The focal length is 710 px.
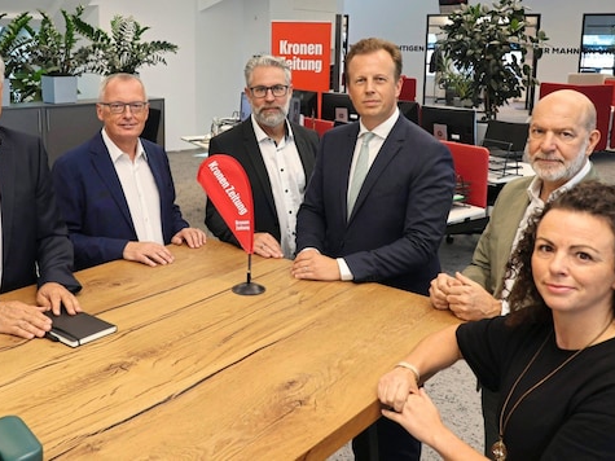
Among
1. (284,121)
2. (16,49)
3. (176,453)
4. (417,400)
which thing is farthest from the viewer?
(16,49)

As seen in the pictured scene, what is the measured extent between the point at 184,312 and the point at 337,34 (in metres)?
11.4

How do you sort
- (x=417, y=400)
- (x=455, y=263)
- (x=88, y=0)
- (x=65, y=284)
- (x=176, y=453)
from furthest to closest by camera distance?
(x=88, y=0) → (x=455, y=263) → (x=65, y=284) → (x=417, y=400) → (x=176, y=453)

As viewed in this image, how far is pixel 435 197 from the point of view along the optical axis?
2428 mm

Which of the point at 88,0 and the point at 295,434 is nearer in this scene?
the point at 295,434

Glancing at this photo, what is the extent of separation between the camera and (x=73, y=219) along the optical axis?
2.70m

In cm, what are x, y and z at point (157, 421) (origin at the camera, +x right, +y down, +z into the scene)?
(-30, 39, 142)

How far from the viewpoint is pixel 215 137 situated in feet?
10.2

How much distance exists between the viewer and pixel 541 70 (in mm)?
17006

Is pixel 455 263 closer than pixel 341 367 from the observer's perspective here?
No

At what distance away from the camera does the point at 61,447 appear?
132cm

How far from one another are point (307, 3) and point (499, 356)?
35.2 feet

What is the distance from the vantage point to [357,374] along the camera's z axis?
166 centimetres

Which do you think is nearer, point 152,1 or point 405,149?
point 405,149

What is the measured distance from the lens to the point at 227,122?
7911 millimetres

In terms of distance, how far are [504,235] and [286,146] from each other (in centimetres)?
118

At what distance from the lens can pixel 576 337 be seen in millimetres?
1444

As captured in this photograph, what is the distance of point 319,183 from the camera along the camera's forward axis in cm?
267

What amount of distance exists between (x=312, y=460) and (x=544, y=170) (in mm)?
1207

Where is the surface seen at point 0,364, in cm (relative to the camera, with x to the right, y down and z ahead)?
(-73, 32, 164)

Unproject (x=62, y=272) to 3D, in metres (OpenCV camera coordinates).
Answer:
(-0.76, 0.13, 2.16)

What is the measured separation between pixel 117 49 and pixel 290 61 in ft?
9.51

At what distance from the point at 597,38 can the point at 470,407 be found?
48.8 ft
